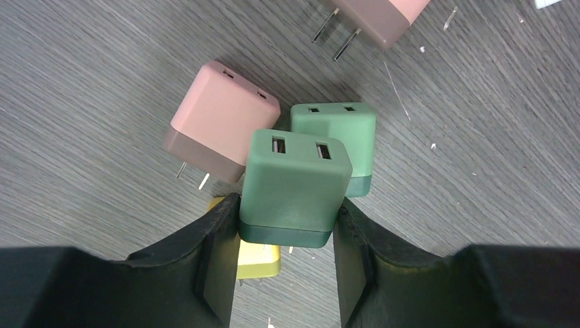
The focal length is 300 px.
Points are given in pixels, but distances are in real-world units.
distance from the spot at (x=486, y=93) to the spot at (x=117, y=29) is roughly 191 millimetres
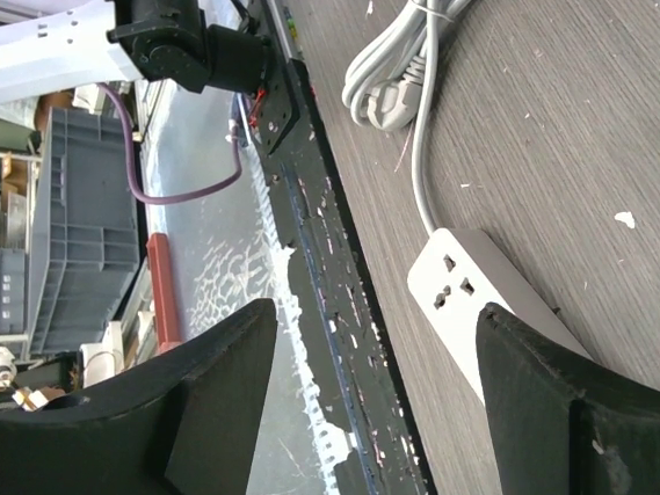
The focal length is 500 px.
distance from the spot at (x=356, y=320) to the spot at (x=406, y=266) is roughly 75 millimetres
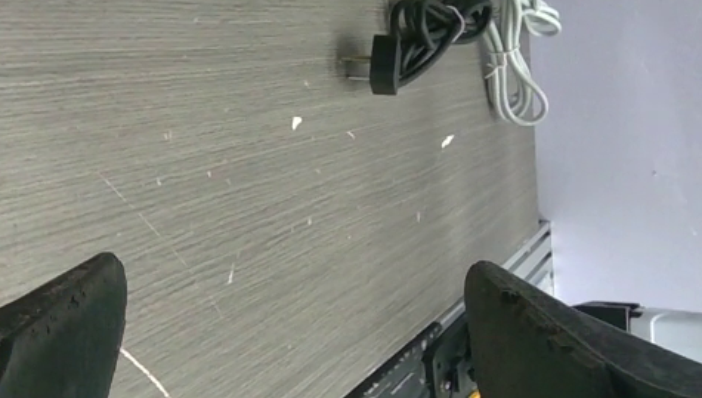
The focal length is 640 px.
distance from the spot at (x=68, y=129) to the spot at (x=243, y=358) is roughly 162 millimetres
